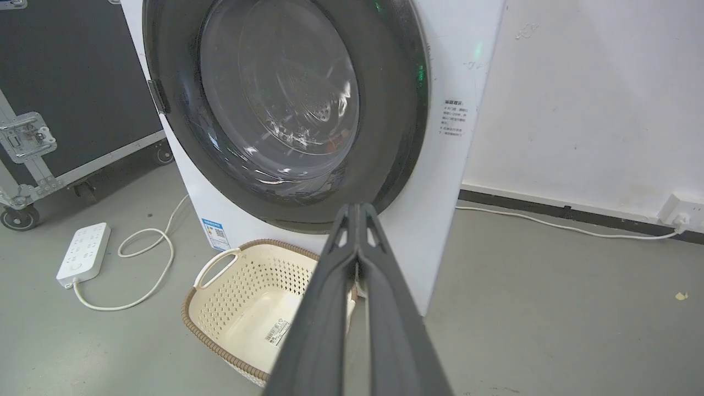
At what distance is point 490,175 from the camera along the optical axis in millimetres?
910

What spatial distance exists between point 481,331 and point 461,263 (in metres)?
0.199

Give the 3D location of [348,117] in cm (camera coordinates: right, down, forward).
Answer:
(-0.3, -12.4, 42.4)

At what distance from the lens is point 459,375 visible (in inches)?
20.46

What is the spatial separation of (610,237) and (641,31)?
1.909 feet

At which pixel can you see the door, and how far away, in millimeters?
[390,137], 353 millimeters

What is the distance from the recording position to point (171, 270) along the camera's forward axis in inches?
29.30

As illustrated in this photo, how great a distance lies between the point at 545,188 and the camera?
862mm

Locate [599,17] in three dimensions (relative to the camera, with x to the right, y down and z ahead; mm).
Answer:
(598, -431, 604)

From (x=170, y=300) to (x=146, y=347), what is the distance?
118mm

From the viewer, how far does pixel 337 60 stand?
383 mm

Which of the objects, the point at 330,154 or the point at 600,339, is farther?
the point at 600,339

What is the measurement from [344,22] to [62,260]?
41.98 inches

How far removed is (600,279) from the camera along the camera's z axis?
0.690 meters

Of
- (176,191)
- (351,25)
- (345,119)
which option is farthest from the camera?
(176,191)

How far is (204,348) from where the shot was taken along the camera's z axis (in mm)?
565

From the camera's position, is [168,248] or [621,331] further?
[168,248]

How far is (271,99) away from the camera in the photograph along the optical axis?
1.556ft
